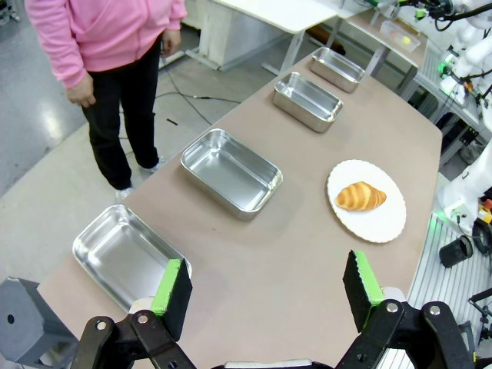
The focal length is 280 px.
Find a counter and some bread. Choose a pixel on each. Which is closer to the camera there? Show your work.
Counter: pixel (261, 254), depth ≈ 51.1 cm
Bread: pixel (360, 196), depth ≈ 57.3 cm
Compare the depths: 51.1 < 57.3
Closer: counter
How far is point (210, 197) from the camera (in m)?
0.544
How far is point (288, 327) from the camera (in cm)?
44.7
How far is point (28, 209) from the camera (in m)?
1.278
